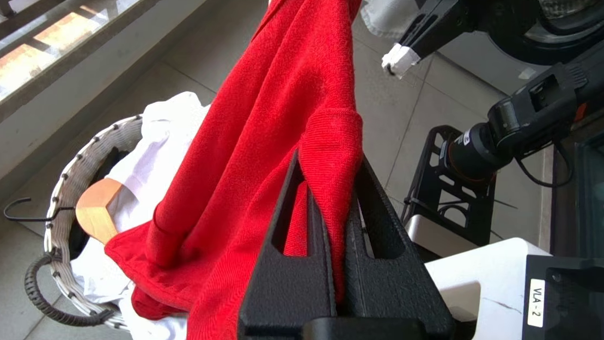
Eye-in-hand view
How far from the camera would you say the spot at pixel 451,269 is? No need to be exact. 42 cm
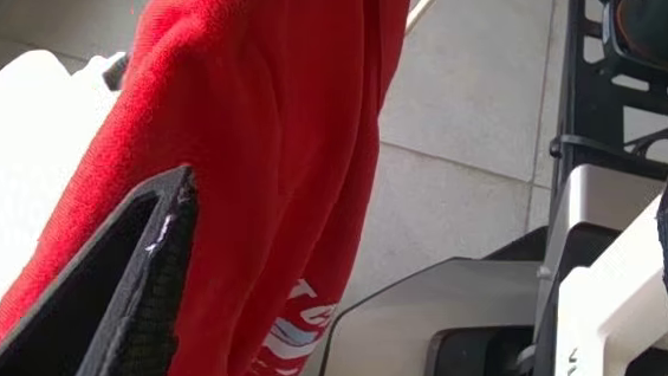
How far from the camera would you say the spot at pixel 570,240 is? No need to be exact. 54 cm
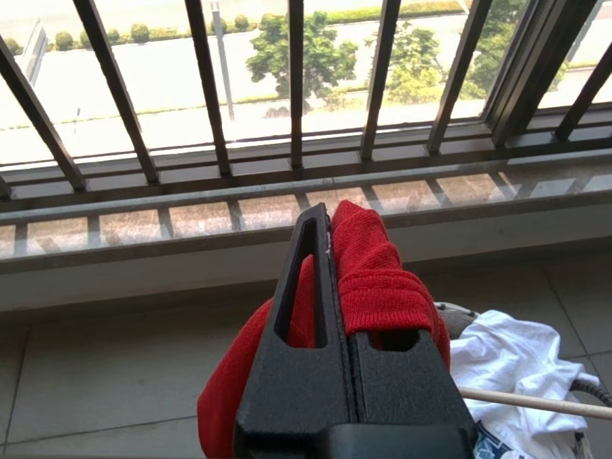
How far from the camera would you say the spot at pixel 189,253 is? No need to be exact. 84 cm
